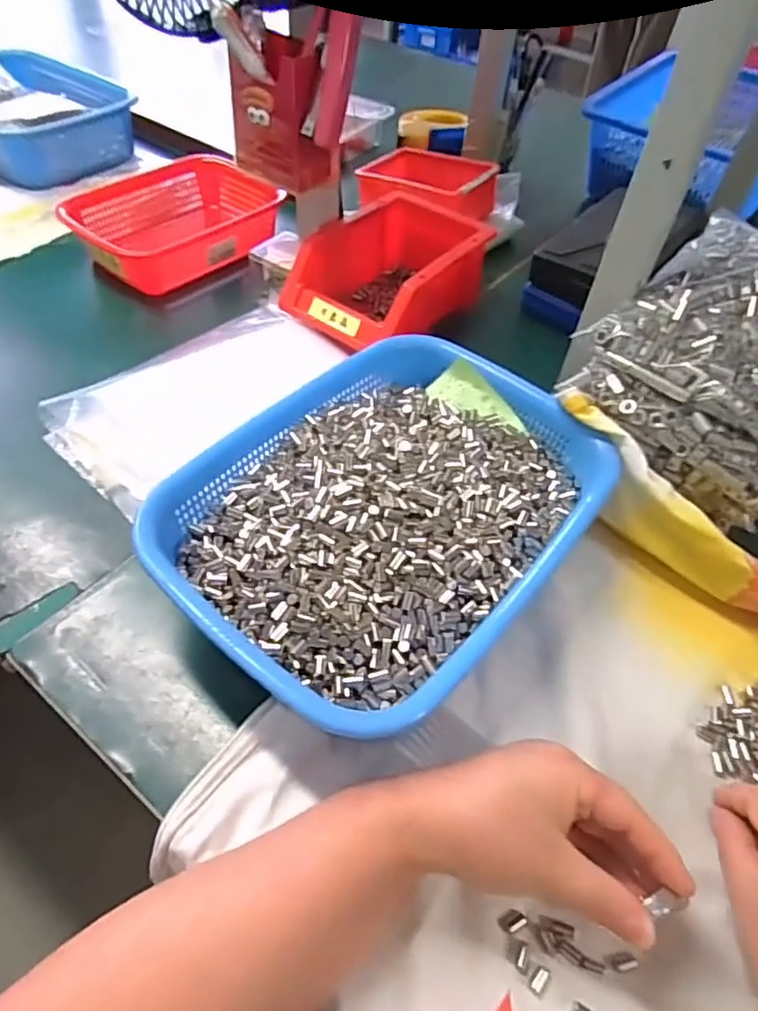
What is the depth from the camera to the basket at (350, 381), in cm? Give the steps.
Opposite edges: (527, 380), (259, 687)
Real size parallel to the image plane ≈ 27.0 cm
Size in the image = √((527 − 259)² + (687 − 380)²) = 408 px
Focal length ≈ 600 px
Depth = focal length × real size / size in the image = 600 × 27.0 / 408 = 39.7 cm
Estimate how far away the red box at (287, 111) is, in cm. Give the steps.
Opposite edges: (269, 30), (292, 195)
Real size parallel to the image plane ≈ 13.6 cm
Size in the image = √((292 − 269)² + (195 − 30)²) = 167 px
Depth = focal length × real size / size in the image = 600 × 13.6 / 167 = 48.9 cm
